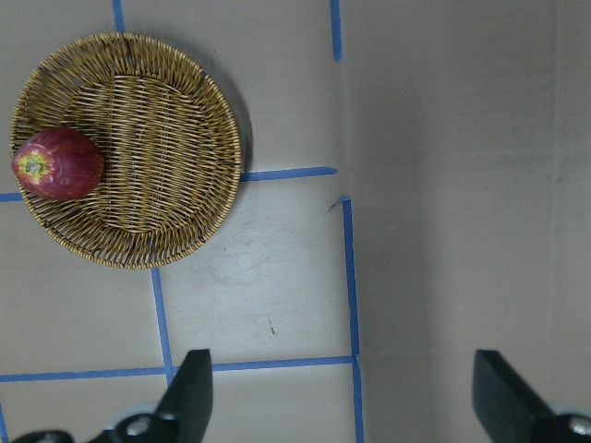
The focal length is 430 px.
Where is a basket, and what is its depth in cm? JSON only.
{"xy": [147, 138], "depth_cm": 49.1}
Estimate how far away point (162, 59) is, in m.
0.46
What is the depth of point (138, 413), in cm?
11.5
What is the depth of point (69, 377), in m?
0.56
